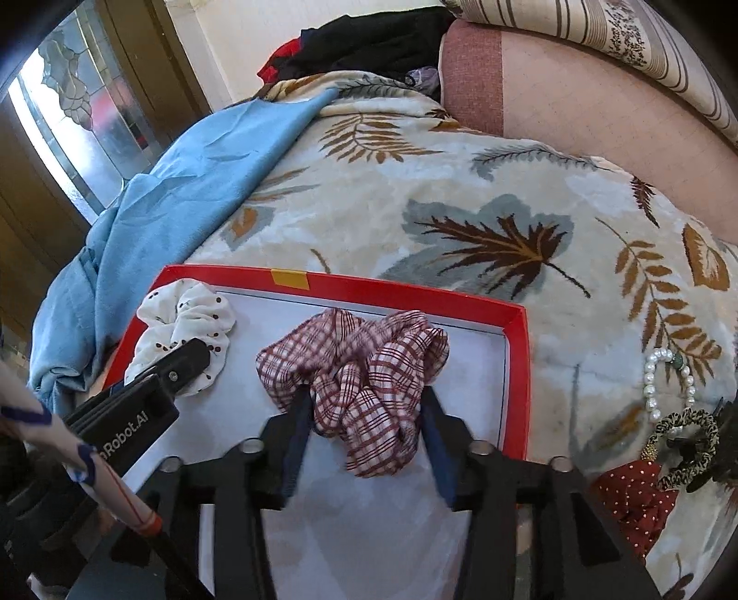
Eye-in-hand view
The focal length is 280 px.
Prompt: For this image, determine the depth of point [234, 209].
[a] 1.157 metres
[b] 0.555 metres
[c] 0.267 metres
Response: [c]

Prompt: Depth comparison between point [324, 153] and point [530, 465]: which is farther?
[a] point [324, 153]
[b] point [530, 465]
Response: [a]

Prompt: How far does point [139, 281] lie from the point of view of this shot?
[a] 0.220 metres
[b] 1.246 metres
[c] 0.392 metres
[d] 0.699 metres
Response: [a]

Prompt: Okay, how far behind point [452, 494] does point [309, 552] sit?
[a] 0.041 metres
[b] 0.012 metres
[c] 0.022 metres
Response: [a]

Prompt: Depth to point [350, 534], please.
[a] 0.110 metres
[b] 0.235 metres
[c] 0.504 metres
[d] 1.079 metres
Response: [a]

